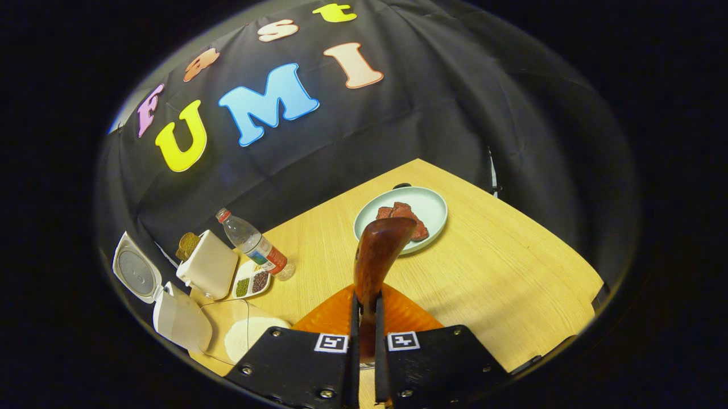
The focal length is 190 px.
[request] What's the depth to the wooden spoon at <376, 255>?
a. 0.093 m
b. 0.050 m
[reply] a
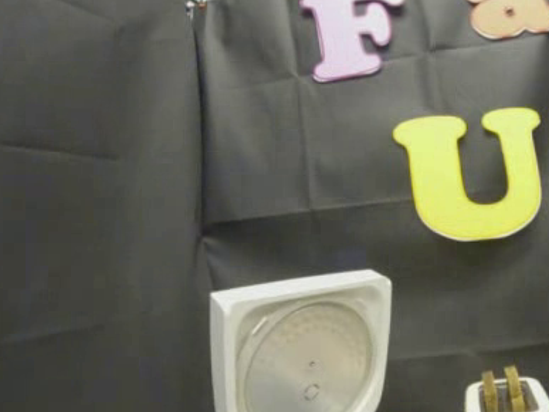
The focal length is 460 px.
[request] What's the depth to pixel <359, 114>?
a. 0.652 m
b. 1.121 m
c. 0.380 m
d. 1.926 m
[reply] b
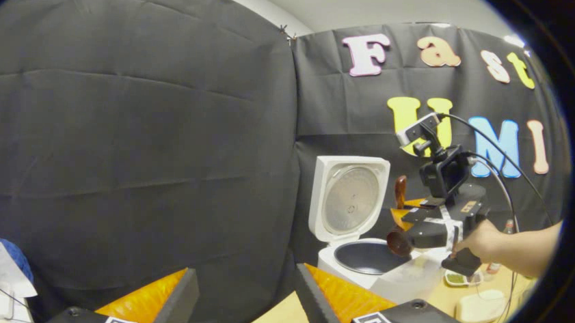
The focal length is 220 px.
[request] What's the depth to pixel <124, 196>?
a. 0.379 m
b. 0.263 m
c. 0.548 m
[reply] c
